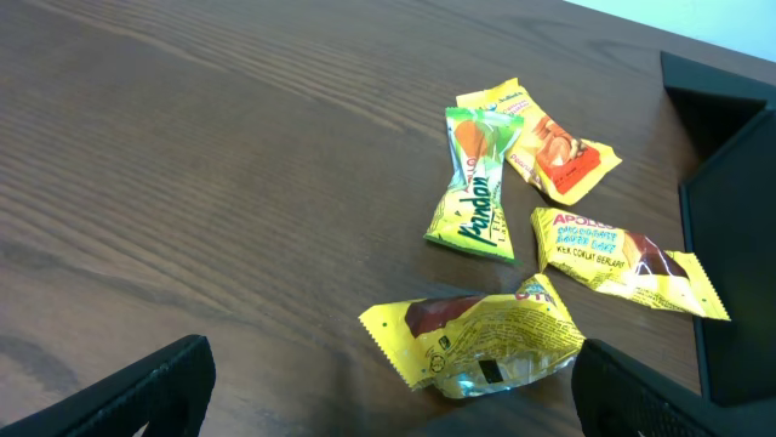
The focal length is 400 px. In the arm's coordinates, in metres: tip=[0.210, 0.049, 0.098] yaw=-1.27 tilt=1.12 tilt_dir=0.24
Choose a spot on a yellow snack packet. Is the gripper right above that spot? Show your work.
Yellow snack packet: pixel (475, 345)
Spot straight below the gripper: (355, 436)
Error right in the picture ≈ 0.051 m
Error up in the picture ≈ 0.033 m
Picture right, in the arm's axes = (cos(yaw), sin(yaw)) = (cos(-1.27), sin(-1.27)) = (0.296, -0.955)
Picture up, in the arm's axes = (-sin(yaw), cos(yaw)) = (0.955, 0.296)
Move = error right · picture right + error up · picture up = 0.051 · (0.296, -0.955) + 0.033 · (0.955, 0.296) = (0.047, -0.039) m
New position = tip + move = (0.210, 0.049) + (0.047, -0.039) = (0.257, 0.010) m
Length of the move = √(0.047² + (-0.039)²) = 0.061 m
Lined up (within 0.02 m)? 0.061 ≥ 0.02, so no
